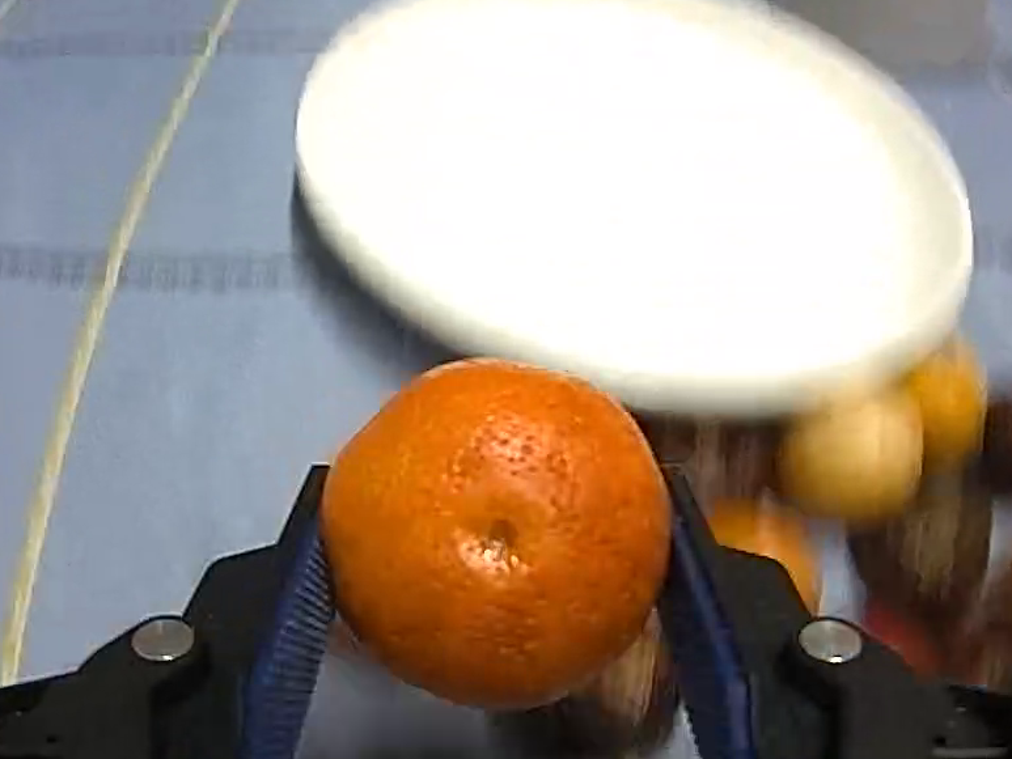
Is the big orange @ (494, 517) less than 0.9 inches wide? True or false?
False.
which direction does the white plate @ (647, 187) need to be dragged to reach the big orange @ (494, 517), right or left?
Left.
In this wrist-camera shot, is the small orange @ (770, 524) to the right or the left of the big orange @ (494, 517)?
Right.
